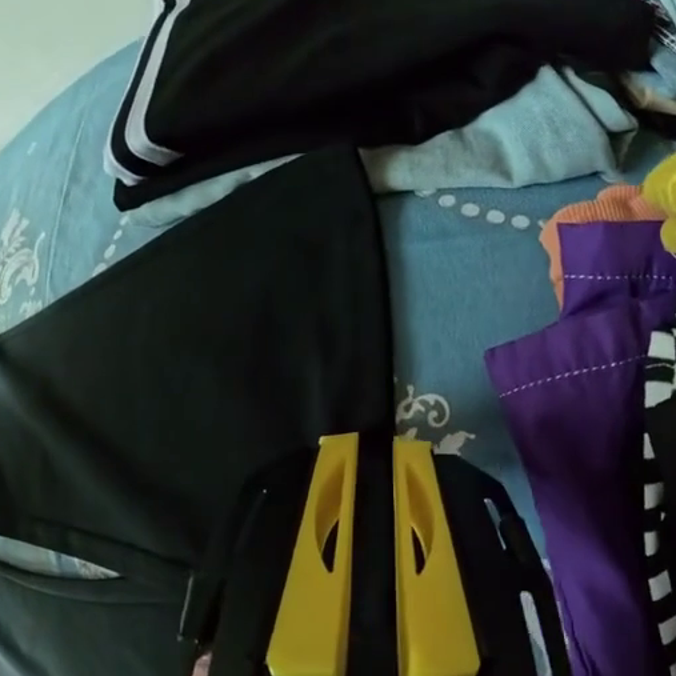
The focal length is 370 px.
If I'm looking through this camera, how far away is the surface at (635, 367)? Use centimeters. It's roughly 10.8 centimeters from the lens.
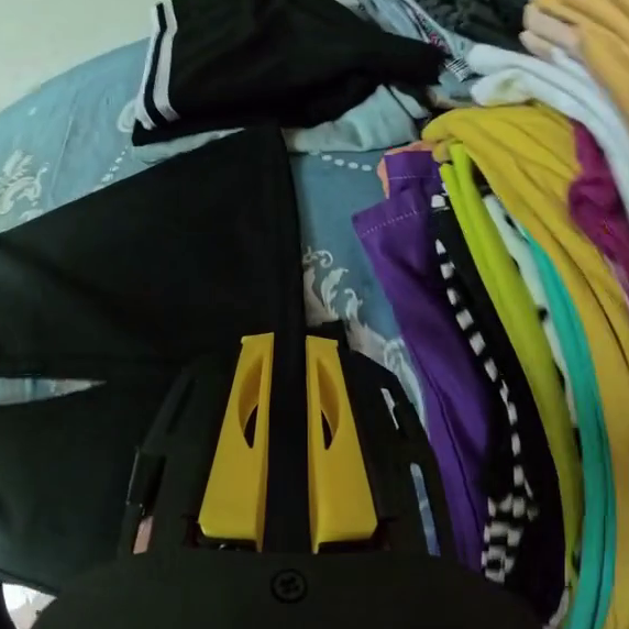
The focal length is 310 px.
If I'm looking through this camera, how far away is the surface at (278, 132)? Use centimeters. It's roughly 29.5 centimeters from the lens.
